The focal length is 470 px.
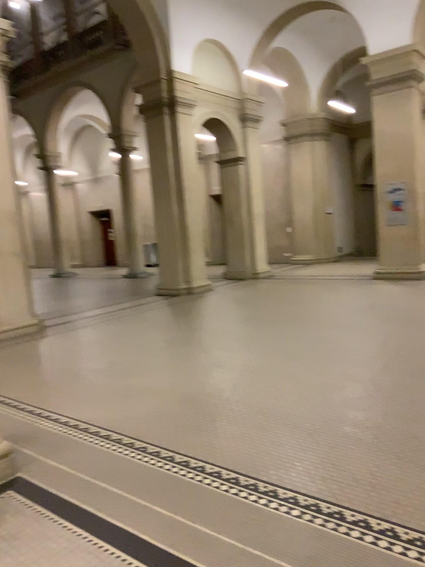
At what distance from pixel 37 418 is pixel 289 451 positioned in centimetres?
210

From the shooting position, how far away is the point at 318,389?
3938mm

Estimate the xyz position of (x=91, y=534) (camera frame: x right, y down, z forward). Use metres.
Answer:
(-0.58, 1.24, 2.27)

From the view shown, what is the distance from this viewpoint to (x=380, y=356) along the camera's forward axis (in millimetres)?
4637

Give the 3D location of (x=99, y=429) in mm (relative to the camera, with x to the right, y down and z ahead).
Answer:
(-828, 1127, 3480)

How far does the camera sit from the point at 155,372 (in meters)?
4.74

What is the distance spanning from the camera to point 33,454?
318 cm

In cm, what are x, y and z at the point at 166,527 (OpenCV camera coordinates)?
(-22, 121, 228)

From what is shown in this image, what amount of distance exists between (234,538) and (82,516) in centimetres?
82

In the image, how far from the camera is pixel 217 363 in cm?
489

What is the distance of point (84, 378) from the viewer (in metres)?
4.67

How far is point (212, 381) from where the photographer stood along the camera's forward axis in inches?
173

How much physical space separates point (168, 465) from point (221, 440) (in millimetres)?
429

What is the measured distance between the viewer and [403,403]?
3523 mm

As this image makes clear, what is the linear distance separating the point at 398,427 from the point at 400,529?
1.09 meters

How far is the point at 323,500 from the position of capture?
2.38 m
